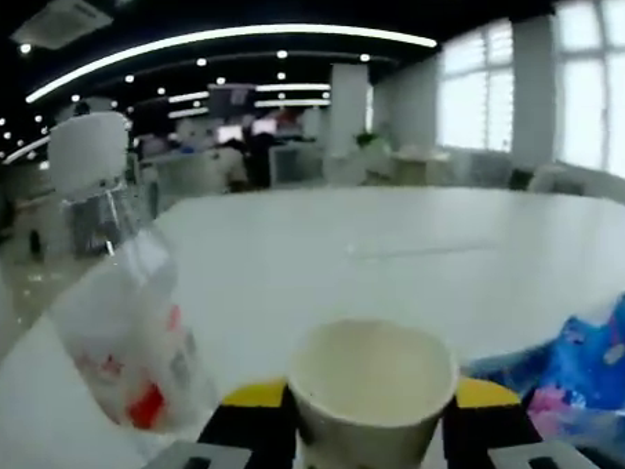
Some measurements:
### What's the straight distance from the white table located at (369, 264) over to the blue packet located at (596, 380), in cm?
That's roughly 30.8 centimeters.

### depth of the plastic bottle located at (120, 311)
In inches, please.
The camera is 3.1 inches from the plastic bottle located at (120, 311).

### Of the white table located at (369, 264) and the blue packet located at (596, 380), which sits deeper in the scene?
I think the white table.

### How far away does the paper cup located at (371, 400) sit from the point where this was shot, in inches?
Roughly 3.3 inches from the viewpoint.

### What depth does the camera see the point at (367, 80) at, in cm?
518.1 centimeters, roughly.

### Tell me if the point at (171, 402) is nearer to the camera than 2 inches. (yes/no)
No.

